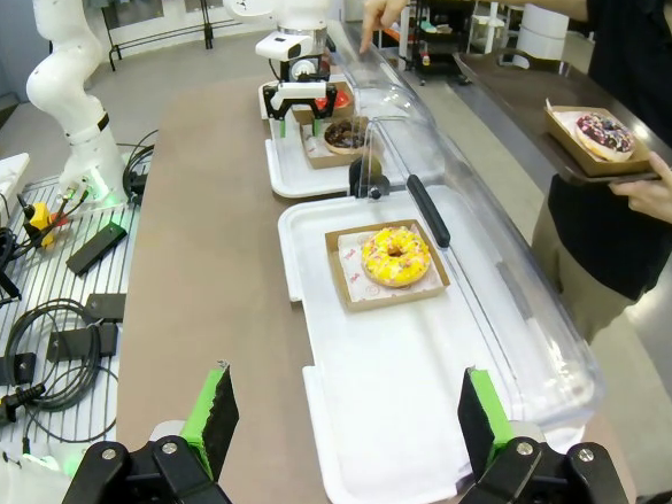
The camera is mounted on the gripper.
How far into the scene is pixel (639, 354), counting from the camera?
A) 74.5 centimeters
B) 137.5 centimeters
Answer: B) 137.5 centimeters
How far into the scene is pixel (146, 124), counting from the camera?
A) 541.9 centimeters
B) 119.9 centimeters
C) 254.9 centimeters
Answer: C) 254.9 centimeters
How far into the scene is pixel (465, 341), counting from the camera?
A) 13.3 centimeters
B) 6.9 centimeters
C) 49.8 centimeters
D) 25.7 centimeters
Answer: C) 49.8 centimeters
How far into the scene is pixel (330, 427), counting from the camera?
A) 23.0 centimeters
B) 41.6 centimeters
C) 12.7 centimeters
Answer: B) 41.6 centimeters
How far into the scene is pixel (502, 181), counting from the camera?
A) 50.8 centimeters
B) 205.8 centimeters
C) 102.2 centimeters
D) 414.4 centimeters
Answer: B) 205.8 centimeters
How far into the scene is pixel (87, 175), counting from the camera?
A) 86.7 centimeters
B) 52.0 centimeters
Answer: A) 86.7 centimeters
